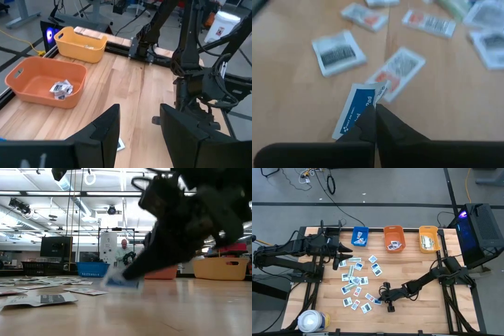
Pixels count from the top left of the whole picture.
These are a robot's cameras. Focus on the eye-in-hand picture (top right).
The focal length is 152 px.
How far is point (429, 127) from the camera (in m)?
0.12
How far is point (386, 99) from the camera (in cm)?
13.6
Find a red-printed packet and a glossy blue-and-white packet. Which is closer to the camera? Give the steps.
Red-printed packet: at (399, 70), depth ≈ 15.3 cm
Glossy blue-and-white packet: at (354, 112), depth ≈ 13.1 cm
Compare the depths: 13.1 < 15.3
Closer to the camera: glossy blue-and-white packet
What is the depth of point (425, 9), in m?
0.21
